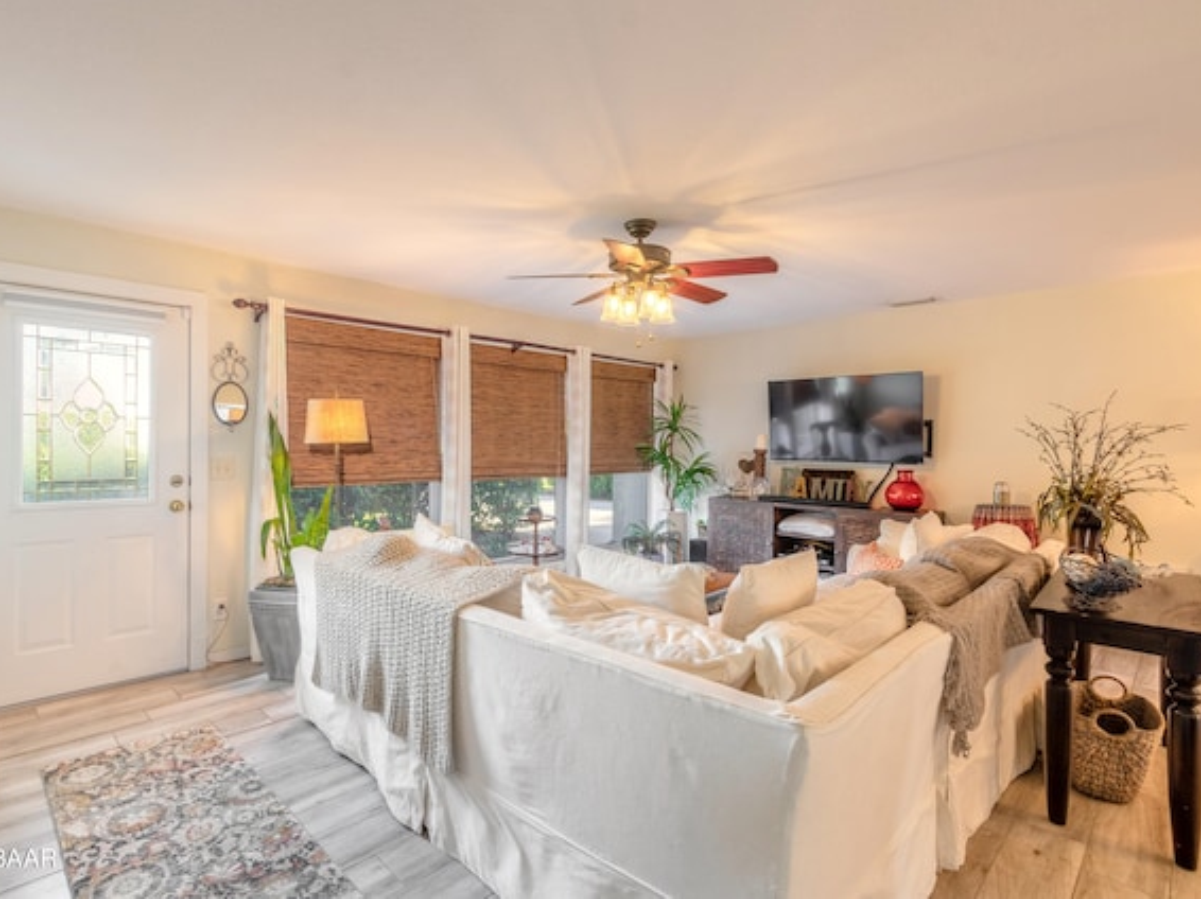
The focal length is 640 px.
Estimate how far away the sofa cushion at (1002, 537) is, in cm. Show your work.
Endpoints: (972, 530), (1032, 549)
True size: about 30.3 cm
Size in the image = sqrt((1032 - 972)^2 + (549 - 530)^2) = 63 px
Depth = focal length * true size / size in the image = 640 * 30.3 / 63 = 307.8 cm
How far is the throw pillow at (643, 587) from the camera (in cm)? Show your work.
Endpoints: (576, 554), (706, 597)
True size: about 41.2 cm
Size in the image = sqrt((706 - 576)^2 + (597 - 554)^2) = 137 px
Depth = focal length * true size / size in the image = 640 * 41.2 / 137 = 192.5 cm
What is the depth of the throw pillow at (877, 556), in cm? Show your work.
Endpoints: (846, 567), (903, 561)
True size: about 32.3 cm
Size in the image = sqrt((903 - 846)^2 + (567 - 561)^2) = 57 px
Depth = focal length * true size / size in the image = 640 * 32.3 / 57 = 362.7 cm
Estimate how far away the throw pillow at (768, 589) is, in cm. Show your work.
Endpoints: (719, 616), (817, 563)
True size: about 31.9 cm
Size in the image = sqrt((817 - 719)^2 + (616 - 563)^2) = 111 px
Depth = focal length * true size / size in the image = 640 * 31.9 / 111 = 183.9 cm
